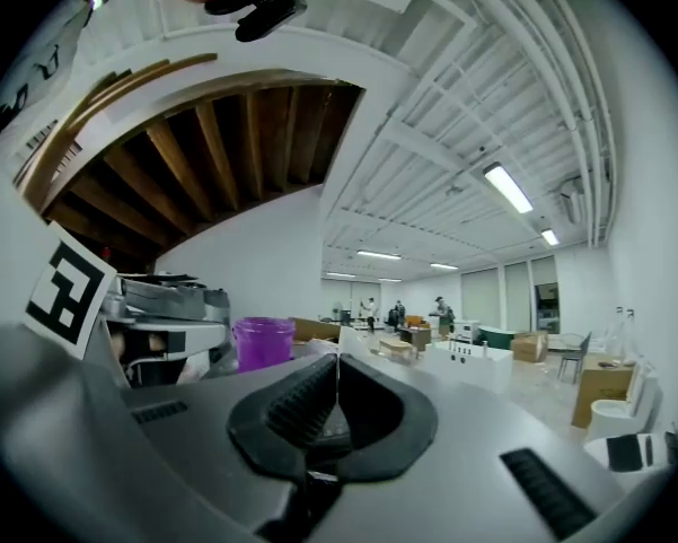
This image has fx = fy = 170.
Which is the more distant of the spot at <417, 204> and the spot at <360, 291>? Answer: spot at <360, 291>
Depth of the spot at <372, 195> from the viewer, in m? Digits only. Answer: 2.33
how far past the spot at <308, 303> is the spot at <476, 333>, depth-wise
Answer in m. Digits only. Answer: 2.24
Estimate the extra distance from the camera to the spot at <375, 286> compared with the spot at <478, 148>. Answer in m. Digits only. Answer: 4.55
